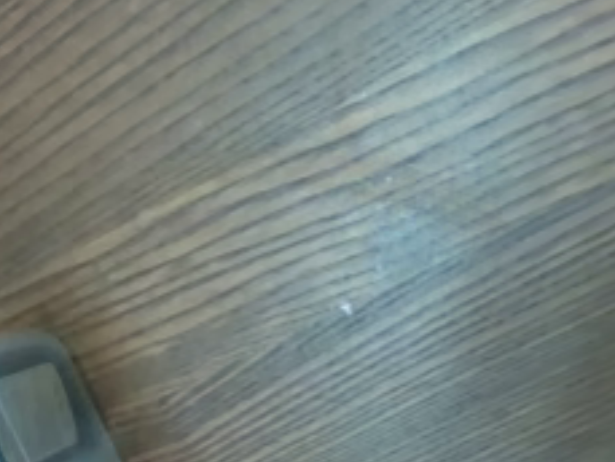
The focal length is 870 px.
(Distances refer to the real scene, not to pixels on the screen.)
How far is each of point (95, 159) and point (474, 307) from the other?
0.17 m

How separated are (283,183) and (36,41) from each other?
12.5cm

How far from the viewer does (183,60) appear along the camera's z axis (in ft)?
1.19

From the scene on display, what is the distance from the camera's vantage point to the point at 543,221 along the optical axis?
13.00 inches

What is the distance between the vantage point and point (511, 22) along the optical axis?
331mm

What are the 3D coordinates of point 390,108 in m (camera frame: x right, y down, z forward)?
(0.033, -0.047, 0.343)

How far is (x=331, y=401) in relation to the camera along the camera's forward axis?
0.35m

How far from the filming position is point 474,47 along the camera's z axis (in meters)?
0.34

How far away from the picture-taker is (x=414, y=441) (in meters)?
0.34

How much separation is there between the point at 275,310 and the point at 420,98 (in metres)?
0.10

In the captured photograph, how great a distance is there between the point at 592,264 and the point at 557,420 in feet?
0.20

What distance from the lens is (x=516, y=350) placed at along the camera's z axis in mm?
334

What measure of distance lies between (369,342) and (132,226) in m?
0.11

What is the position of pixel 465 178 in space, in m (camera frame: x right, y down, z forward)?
(0.061, -0.020, 0.337)

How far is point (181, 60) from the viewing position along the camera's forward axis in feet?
1.19

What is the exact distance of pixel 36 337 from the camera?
37.5cm

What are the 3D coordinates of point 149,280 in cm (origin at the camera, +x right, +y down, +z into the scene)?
(-6.6, 2.1, 36.8)

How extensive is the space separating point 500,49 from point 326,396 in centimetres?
15.2
